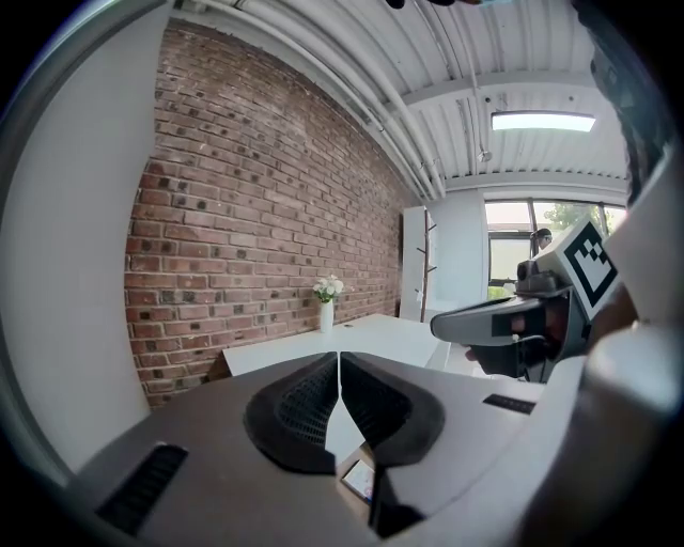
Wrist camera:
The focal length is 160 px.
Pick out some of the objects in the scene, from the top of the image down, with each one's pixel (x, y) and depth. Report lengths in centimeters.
- white flower bouquet: [326, 290]; 81.3 cm
- white vase: [326, 318]; 89.1 cm

